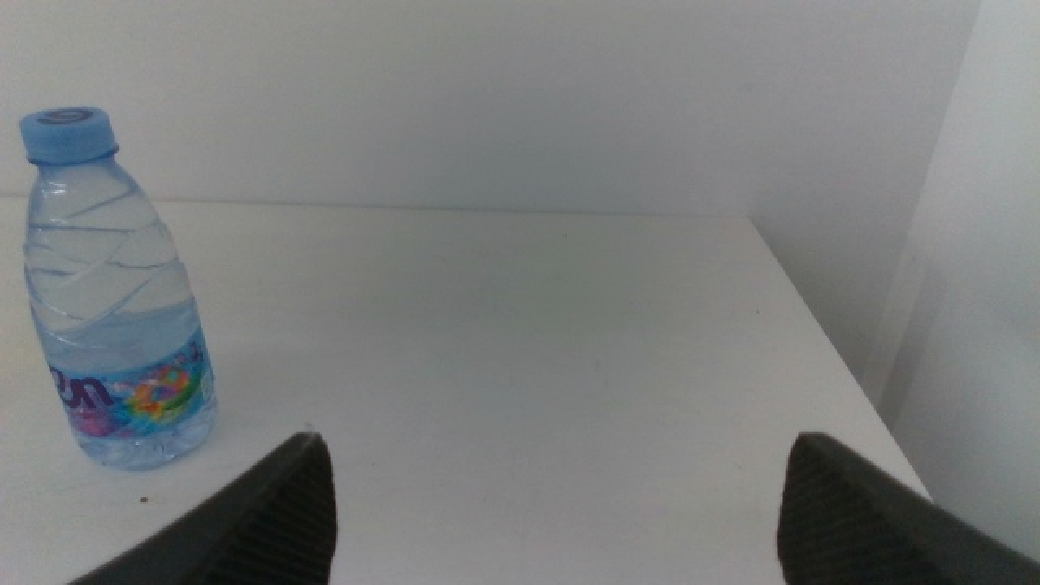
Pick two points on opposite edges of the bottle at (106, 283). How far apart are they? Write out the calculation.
True size ≈ 16.5 cm
Opposite edges: (55, 110), (160, 466)
Apparent size = √((160 − 55)² + (466 − 110)²) = 371 px
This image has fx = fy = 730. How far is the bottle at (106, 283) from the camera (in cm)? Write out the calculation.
Distance from the camera = focal length × true size ÷ apparent size = 730 × 16.5 ÷ 371 = 32.5 cm
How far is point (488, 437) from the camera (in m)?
0.382
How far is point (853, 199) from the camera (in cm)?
64.8
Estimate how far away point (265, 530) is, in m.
0.092
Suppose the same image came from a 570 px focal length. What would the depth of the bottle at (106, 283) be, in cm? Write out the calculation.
Distance from the camera = focal length × true size ÷ apparent size = 570 × 16.5 ÷ 371 = 25.4 cm
